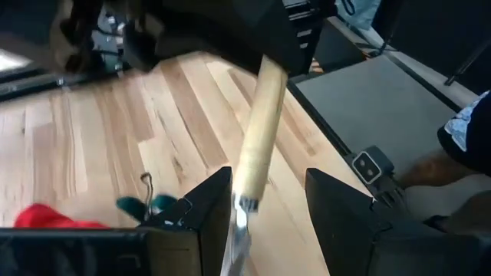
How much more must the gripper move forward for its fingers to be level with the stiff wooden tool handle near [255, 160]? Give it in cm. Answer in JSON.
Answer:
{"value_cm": 1.9}
